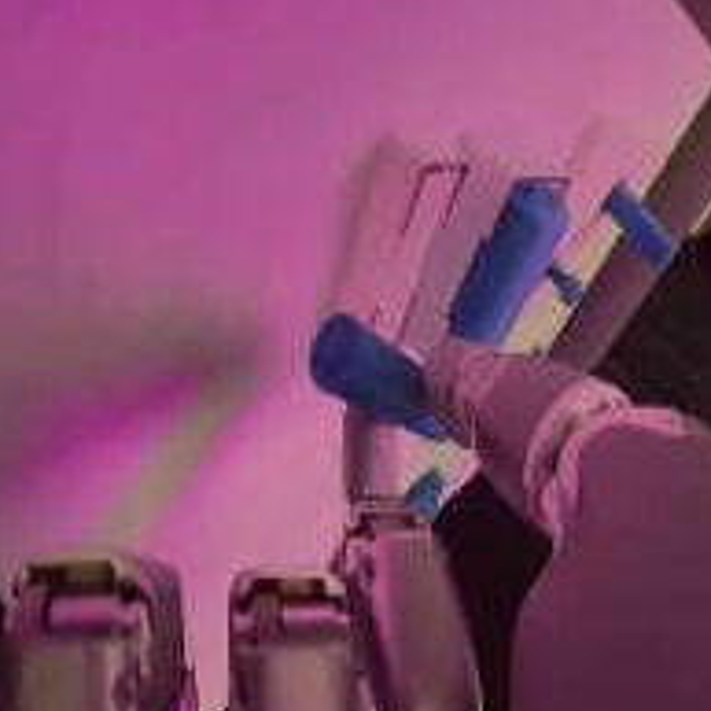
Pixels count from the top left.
larger camera distance the point at (701,53) or the point at (256,256): the point at (701,53)
estimated depth of the point at (230,502): 16.9 cm
camera-to-point at (477,182) distance: 13.4 cm
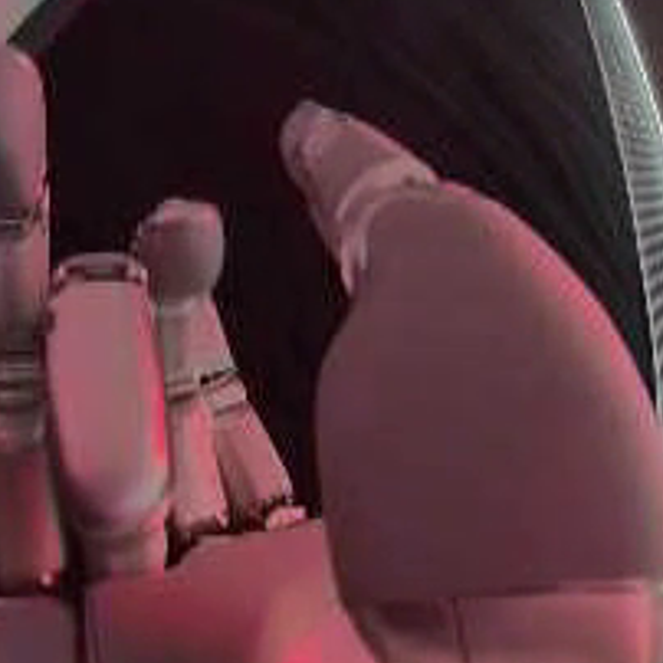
estimated depth of the point at (638,297): 177.4 cm
camera-to-point at (608,211) distance: 178.0 cm
